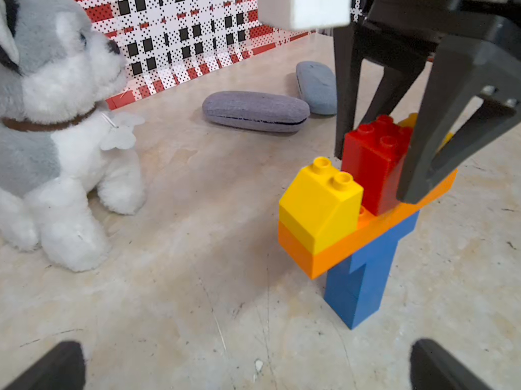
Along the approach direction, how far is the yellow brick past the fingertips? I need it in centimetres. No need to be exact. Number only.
9
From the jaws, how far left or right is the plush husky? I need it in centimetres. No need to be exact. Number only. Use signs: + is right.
-16
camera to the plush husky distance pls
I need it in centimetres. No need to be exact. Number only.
28
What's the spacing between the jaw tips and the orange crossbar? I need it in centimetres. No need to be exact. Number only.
12
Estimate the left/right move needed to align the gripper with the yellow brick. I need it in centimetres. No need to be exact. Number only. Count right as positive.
4
